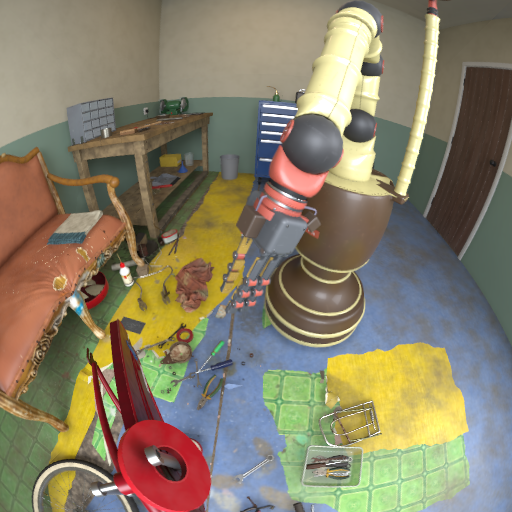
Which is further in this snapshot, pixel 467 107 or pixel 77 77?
pixel 467 107

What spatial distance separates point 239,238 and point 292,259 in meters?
0.598

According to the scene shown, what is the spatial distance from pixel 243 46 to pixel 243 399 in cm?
315.8

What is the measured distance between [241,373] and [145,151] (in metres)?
1.385

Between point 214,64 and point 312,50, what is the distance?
3.752 ft

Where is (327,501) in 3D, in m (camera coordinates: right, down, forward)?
(0.264, 0.907, 0.476)

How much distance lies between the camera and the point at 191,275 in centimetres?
138.7

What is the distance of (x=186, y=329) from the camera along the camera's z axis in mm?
1077

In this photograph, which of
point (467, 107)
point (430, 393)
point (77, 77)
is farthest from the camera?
point (467, 107)

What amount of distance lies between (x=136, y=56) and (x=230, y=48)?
3.475 feet

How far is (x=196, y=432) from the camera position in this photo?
27.63 inches

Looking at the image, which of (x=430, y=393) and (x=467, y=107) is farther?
(x=467, y=107)

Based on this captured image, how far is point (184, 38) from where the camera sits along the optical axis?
5.885ft

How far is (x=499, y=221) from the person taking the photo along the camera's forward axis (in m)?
1.173

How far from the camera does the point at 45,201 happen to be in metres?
0.983

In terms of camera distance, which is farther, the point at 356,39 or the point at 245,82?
the point at 245,82

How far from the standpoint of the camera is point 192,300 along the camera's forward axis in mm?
1204

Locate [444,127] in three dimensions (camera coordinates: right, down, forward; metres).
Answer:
(2.223, -1.515, 1.786)

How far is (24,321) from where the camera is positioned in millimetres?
532

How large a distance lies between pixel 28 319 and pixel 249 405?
0.951m

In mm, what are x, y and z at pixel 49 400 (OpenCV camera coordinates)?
(-989, 692, 633)

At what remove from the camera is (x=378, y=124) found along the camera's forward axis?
228.1 cm

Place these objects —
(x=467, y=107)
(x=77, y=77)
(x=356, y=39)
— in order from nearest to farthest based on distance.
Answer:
(x=356, y=39) → (x=77, y=77) → (x=467, y=107)
